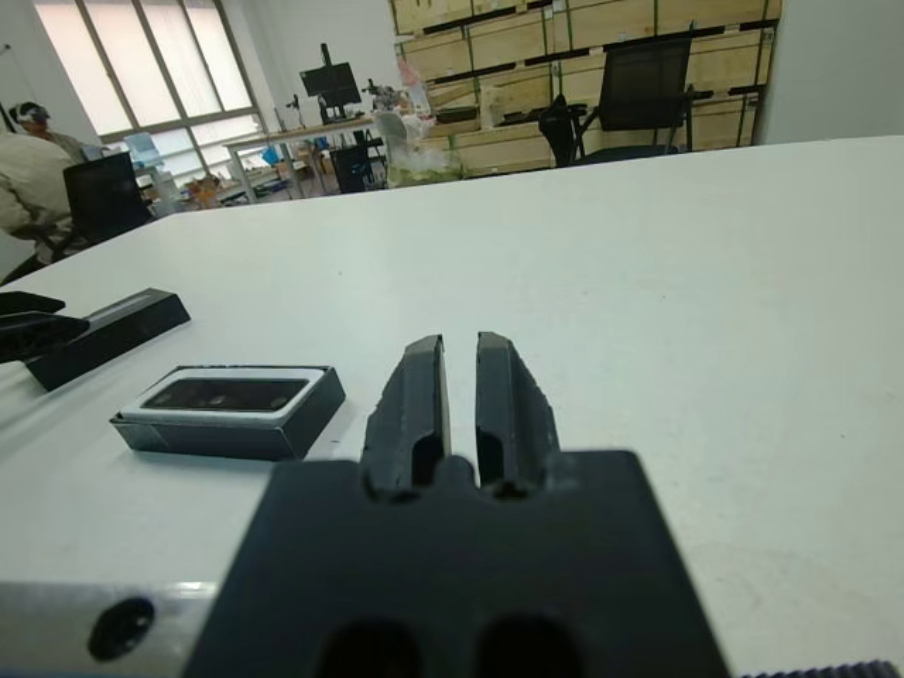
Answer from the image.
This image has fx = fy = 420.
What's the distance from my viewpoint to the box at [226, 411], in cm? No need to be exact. 20 cm.
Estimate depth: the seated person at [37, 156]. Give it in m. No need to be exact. 1.84 m.
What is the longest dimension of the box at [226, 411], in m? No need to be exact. 0.11 m.
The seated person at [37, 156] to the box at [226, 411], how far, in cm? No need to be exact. 266 cm.
